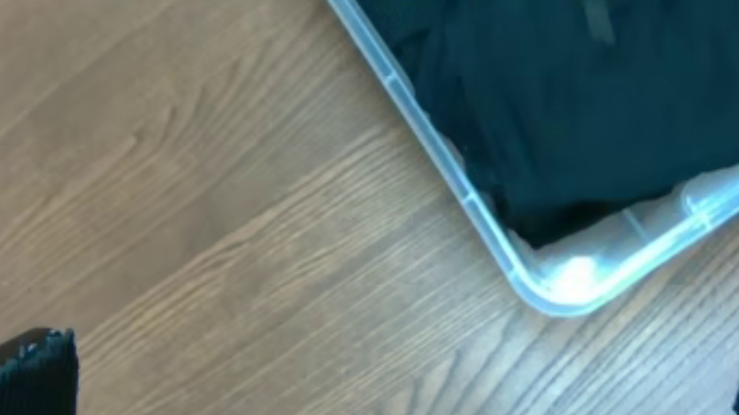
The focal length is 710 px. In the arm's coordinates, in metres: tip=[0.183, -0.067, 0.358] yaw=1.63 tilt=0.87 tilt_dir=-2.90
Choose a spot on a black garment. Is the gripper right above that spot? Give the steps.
Black garment: pixel (611, 85)
Spot straight below the gripper: (536, 404)
Error right in the image: about 0.051 m
Error up in the image: about 0.145 m
Image right, in the arm's axes = (cos(yaw), sin(yaw)) = (cos(1.63), sin(1.63)) = (-0.059, 0.998)
Image up, in the arm's axes = (-sin(yaw), cos(yaw)) = (-0.998, -0.059)
Move = error right * image right + error up * image up = 0.051 * (-0.059, 0.998) + 0.145 * (-0.998, -0.059) = (-0.148, 0.042) m
New position = tip + move = (0.183, -0.067) + (-0.148, 0.042) = (0.035, -0.025) m
Distance to move = sqrt((-0.148)^2 + 0.042^2) = 0.154 m
Lined up (within 0.02 m)? 0.154 >= 0.02, so no
